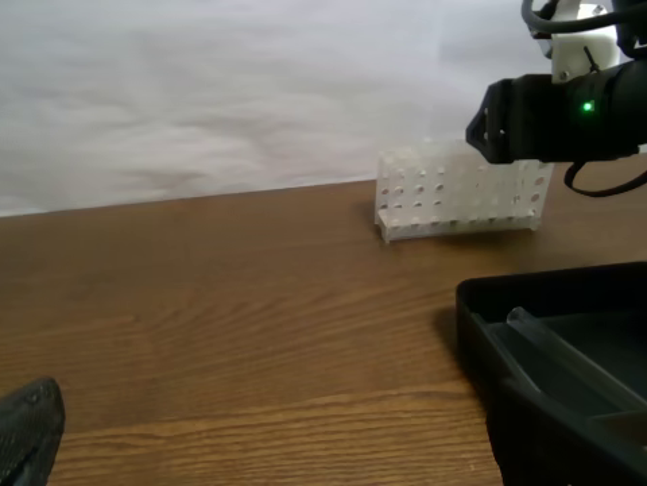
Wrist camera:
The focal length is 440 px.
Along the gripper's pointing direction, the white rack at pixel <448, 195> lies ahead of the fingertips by 37.9 cm.
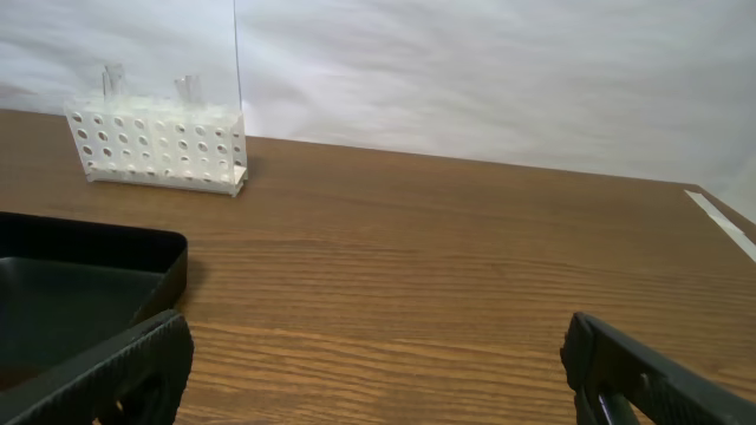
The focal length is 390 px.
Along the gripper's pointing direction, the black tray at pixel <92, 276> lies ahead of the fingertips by 18.9 cm.
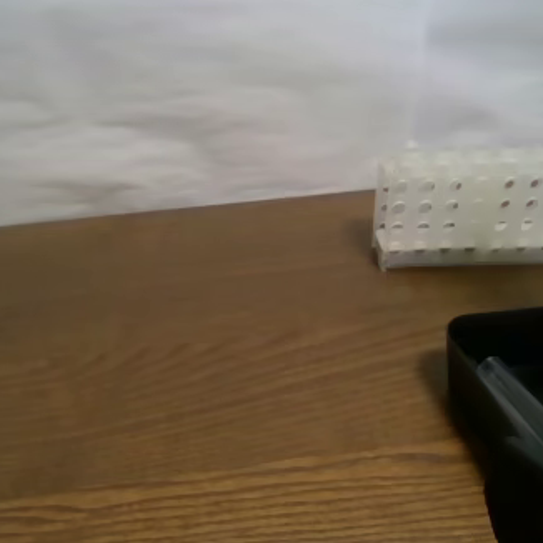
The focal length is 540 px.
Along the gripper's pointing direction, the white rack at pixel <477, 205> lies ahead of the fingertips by 38.2 cm.
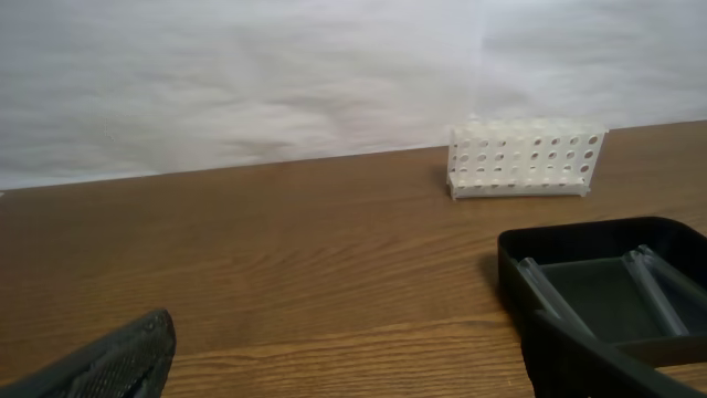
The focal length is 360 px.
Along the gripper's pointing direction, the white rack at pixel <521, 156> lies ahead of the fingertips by 38.4 cm.
